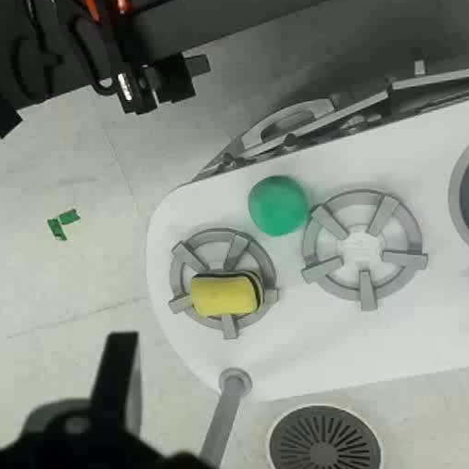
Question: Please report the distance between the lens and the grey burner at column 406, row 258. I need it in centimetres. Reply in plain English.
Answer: The grey burner at column 406, row 258 is at a depth of 77.2 cm.

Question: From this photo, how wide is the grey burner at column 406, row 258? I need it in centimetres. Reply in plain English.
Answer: To fit around the grey burner at column 406, row 258, the fingers should spread 13.5 cm.

